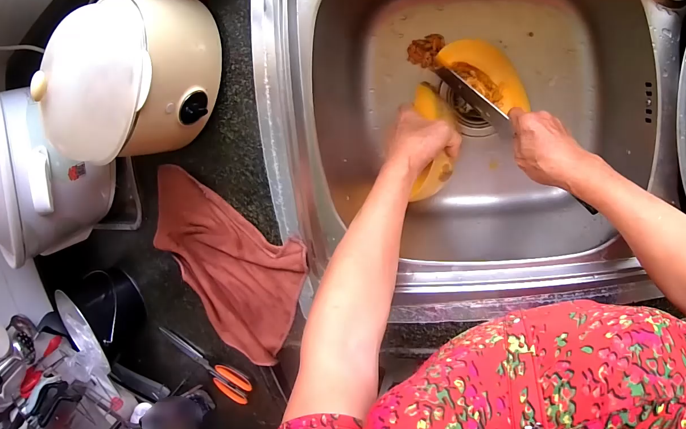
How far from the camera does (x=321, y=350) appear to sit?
0.875 ft

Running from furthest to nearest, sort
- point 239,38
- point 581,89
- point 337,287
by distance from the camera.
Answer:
point 581,89 > point 239,38 > point 337,287

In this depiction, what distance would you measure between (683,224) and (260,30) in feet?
1.45

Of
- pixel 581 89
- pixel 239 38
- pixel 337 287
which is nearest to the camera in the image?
pixel 337 287

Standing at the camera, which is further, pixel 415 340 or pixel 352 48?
pixel 352 48

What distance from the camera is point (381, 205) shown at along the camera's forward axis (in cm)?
32.9

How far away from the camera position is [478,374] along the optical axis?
19.7 centimetres

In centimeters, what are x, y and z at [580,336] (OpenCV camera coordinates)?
(14.9, 8.4, 17.9)

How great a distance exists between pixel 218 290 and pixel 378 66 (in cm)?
37.3

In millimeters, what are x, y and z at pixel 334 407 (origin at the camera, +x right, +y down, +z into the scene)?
(-14, 137, 224)

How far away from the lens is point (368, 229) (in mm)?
315

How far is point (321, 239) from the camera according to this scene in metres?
0.39

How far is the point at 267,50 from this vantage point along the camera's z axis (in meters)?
0.32

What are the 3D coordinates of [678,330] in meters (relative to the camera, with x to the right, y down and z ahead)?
(0.202, 0.081, 0.134)

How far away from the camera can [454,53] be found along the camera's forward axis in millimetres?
373

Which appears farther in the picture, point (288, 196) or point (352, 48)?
point (352, 48)

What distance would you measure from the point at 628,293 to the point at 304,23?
0.46 metres

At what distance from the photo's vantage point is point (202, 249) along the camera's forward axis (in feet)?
1.42

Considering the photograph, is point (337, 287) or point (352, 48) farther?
point (352, 48)

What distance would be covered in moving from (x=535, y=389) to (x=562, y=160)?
8.29 inches

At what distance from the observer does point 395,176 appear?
0.34 m

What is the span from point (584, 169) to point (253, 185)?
0.34 m

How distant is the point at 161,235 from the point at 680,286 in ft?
1.92
